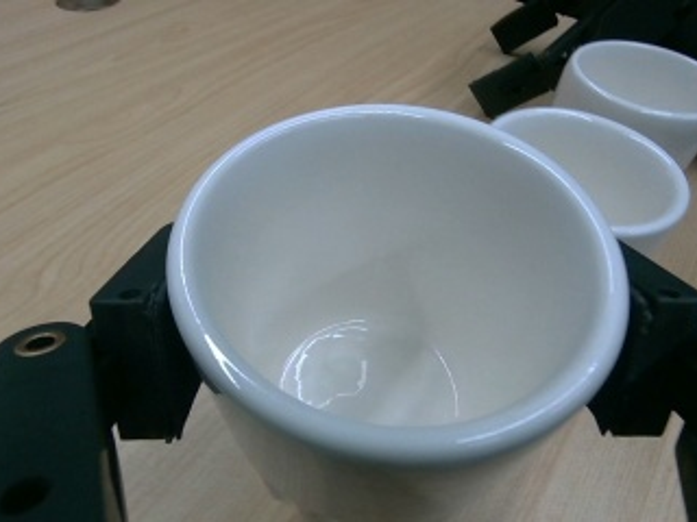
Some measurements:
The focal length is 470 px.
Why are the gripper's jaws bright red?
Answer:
They aren't red; they're black.
How far does point x=458, y=29 lie from the point of view of this shot? [centimeters] Tell me briefly.
Answer:
I'd estimate 37.4 cm.
distance from camera to the white cup at x=397, y=303? [centimeters] Tell me briefly.
Answer:
The white cup at x=397, y=303 sits about 10.6 cm away.
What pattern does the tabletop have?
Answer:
Wood grain.
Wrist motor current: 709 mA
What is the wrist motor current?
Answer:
The wrist motor current is 709 mA.
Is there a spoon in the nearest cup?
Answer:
No, it's empty.
What is the distance between the camera and point x=316, y=107? [centimeters] Tell me briefly.
Answer:
About 28.8 cm.
